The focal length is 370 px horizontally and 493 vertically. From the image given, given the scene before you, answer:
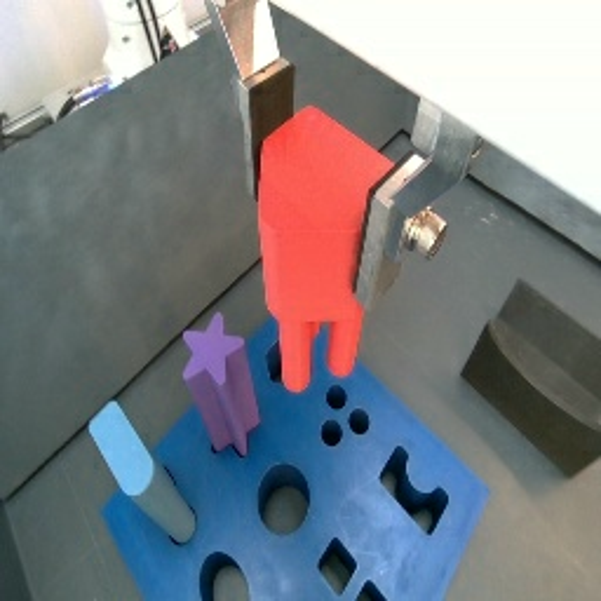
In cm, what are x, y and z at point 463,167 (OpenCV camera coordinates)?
(4.4, -2.6, 9.5)

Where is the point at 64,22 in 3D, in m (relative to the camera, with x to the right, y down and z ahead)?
(-0.471, -0.434, 0.750)

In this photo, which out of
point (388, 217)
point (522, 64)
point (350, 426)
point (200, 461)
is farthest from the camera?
point (350, 426)

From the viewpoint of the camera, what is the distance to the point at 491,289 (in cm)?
45.2

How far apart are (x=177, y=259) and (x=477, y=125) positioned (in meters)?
0.40

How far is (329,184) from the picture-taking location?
139 millimetres

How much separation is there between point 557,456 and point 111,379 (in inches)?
17.83

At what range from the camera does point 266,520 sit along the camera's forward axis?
1.104 feet

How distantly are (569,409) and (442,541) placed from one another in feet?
0.48

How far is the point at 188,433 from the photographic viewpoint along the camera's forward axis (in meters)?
0.33

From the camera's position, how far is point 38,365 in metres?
0.36

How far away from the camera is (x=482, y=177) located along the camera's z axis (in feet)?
1.73

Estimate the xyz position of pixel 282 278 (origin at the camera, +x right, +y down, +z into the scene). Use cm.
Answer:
(-0.4, -0.7, 14.1)

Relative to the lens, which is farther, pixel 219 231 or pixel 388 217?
pixel 219 231

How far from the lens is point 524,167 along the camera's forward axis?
49.8 centimetres

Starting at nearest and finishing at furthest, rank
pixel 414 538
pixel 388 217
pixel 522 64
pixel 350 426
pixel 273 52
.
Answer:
pixel 522 64 → pixel 388 217 → pixel 273 52 → pixel 414 538 → pixel 350 426

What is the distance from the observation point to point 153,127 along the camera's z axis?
0.41m

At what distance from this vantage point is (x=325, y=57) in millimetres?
514

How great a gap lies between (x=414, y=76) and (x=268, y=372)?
31.6cm

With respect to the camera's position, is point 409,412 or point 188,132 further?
point 188,132

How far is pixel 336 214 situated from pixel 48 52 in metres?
0.89

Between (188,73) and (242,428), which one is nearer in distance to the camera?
(242,428)

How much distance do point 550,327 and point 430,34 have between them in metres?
0.42
